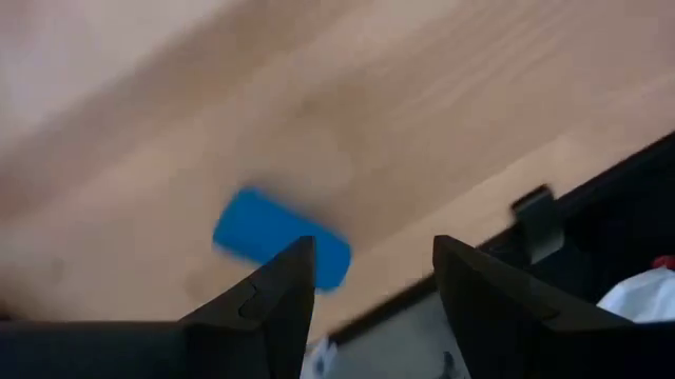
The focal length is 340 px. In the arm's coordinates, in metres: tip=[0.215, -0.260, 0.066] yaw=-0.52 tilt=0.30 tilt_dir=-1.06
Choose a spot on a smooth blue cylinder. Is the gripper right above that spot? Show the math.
Smooth blue cylinder: at (258, 226)
Where the gripper would land: (322, 161)
Offset right in the picture ≈ -0.035 m
Offset up in the picture ≈ -0.021 m
Picture right, in the arm's axes = (cos(yaw), sin(yaw)) = (cos(-0.52), sin(-0.52)) = (0.868, -0.497)
Picture up, in the arm's axes = (-sin(yaw), cos(yaw)) = (0.497, 0.868)
Move = offset right * picture right + offset up * picture up = -0.035 * (0.868, -0.497) + (-0.021) * (0.497, 0.868) = (-0.041, -0.001) m
Target = tip + move = (0.215, -0.260) + (-0.041, -0.001) = (0.174, -0.261) m
Length of the move = sqrt((-0.041)^2 + (-0.001)^2) = 0.041 m
Lined up (within 0.02 m)? 0.041 >= 0.02, so no
